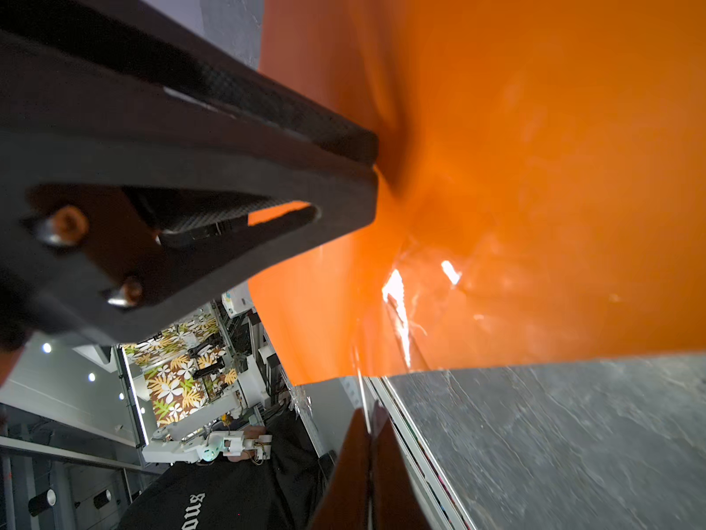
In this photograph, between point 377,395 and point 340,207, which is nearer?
point 340,207

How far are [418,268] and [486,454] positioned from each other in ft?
0.61

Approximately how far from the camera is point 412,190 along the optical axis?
0.07 m

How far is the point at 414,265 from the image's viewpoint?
3.14 inches

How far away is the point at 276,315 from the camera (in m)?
0.17

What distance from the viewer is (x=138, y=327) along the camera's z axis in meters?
0.08

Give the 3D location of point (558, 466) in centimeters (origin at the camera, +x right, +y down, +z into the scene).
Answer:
(10.8, 9.9, 15.3)

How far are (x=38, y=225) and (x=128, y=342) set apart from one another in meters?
0.04

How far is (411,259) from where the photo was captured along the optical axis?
3.15 inches

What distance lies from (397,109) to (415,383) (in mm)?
223

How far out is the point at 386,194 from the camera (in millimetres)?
83

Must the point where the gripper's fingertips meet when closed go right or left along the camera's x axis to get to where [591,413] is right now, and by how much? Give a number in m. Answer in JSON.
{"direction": "right", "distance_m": 0.102}

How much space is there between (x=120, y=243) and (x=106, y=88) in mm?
33

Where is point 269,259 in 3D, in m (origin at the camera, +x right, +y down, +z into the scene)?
(-0.022, -0.002, 0.082)

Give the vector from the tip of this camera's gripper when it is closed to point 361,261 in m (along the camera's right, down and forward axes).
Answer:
(-0.001, -0.049, 0.004)

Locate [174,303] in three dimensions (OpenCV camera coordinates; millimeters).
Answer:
(-47, 9, 81)

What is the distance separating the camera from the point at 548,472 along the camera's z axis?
0.526ft

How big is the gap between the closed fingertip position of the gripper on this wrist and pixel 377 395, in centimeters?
23.9

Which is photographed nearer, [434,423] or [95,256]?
[95,256]

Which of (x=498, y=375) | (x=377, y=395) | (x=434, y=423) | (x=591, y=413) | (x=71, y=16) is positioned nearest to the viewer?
(x=71, y=16)

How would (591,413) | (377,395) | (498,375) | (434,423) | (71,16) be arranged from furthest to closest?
(377,395)
(434,423)
(498,375)
(591,413)
(71,16)

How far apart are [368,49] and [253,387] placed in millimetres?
1066

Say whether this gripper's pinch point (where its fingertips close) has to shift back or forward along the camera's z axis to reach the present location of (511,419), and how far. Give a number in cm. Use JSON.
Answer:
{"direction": "forward", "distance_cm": 7.5}

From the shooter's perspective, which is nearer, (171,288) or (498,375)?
(171,288)

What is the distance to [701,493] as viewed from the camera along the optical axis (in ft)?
0.34

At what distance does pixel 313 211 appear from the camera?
0.07 meters

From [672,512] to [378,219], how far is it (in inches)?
6.32
